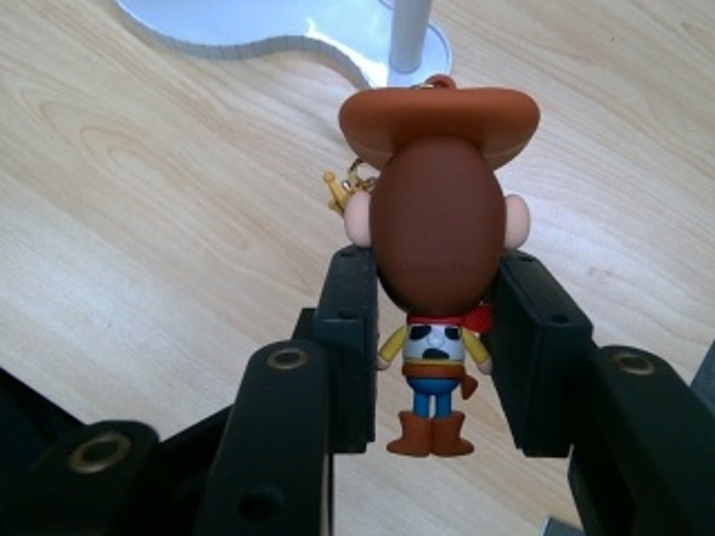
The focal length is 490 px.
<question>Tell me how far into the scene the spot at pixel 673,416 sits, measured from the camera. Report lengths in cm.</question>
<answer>The camera is separated from the spot at pixel 673,416 by 5.7 cm.</answer>
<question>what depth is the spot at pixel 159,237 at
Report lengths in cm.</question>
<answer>From the viewpoint of this photo, the spot at pixel 159,237 is 30.1 cm away.</answer>
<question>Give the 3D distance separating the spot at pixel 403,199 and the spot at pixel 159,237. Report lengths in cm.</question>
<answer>A string stretched from the spot at pixel 403,199 to the spot at pixel 159,237 would measure 24.4 cm.</answer>
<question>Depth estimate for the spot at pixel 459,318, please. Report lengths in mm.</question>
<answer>The spot at pixel 459,318 sits 95 mm from the camera.</answer>
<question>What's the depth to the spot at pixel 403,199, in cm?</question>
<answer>In this image, the depth of the spot at pixel 403,199 is roughly 9.3 cm.</answer>
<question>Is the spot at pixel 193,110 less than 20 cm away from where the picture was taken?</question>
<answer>no</answer>
